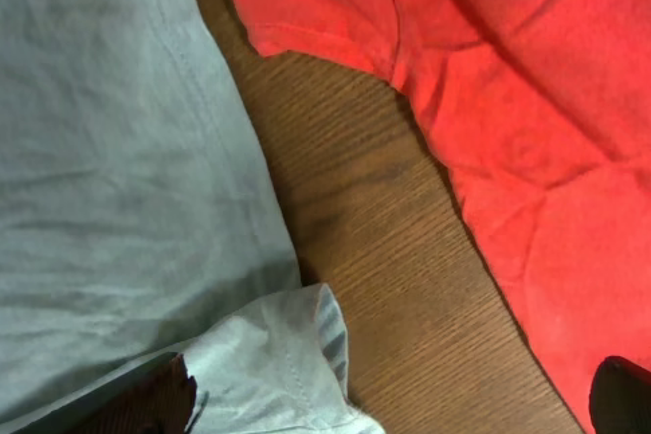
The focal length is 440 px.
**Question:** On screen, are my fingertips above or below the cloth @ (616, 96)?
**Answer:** The fingertips appear below the cloth @ (616, 96) in the camera image.

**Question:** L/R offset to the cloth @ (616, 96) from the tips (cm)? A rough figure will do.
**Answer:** Roughly 9cm right for the cloth @ (616, 96).

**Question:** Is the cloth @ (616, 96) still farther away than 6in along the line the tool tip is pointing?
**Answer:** no

